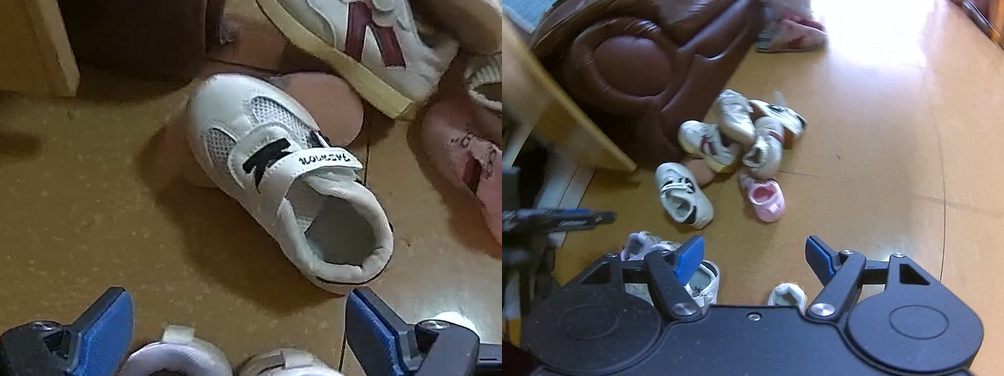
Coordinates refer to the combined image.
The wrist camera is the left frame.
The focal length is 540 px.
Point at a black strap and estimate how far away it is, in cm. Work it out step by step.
Pixel: (266, 160)
Endpoints: (252, 173), (284, 138)
Span in pixels = √((284 - 252)² + (173 - 138)²) = 47 px
Physical span ≈ 2.7 cm
Depth = focal length · physical span / span in pixels = 540 · 2.7 / 47 = 31.0 cm
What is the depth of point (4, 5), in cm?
24.4
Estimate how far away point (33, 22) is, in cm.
25.5
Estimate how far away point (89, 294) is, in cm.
33.6
